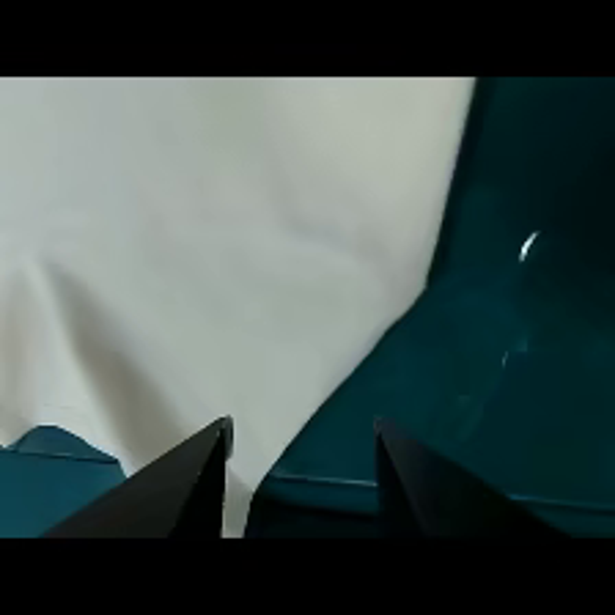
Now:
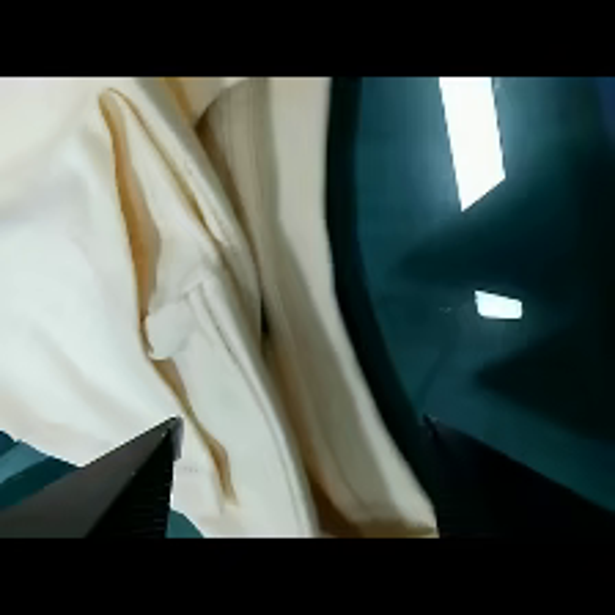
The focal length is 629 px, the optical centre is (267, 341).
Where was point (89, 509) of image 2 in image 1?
on the gripper
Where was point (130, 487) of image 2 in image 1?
on the gripper
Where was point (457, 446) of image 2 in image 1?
on the gripper
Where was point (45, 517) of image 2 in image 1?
on the gripper
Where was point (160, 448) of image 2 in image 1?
on the gripper
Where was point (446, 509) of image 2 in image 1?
on the gripper
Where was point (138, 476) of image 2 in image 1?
on the gripper
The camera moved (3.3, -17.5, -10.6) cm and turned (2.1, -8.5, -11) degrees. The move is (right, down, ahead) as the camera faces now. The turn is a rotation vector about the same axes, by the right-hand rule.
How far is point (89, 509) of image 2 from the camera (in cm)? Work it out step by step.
In image 1: it moves with the camera, so can't triangulate
Estimated depth: about 11.5 cm
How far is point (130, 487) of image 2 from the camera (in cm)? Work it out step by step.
In image 1: it moves with the camera, so can't triangulate
Estimated depth: about 13.1 cm
